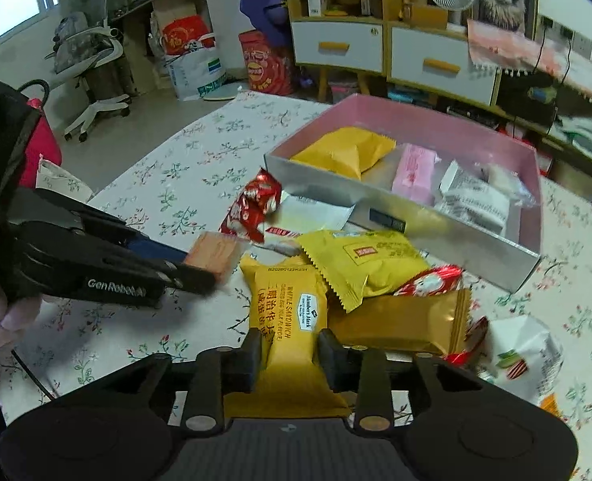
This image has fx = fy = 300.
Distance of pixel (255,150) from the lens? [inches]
It's about 14.6 inches away.
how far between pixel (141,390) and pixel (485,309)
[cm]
It comes to 22.4 centimeters.
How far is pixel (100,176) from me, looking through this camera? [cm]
I'd say 113.0 centimeters.
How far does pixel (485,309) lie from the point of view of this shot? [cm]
Approximately 18.8 centimeters.
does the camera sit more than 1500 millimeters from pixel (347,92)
no
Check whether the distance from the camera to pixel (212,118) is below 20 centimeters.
no
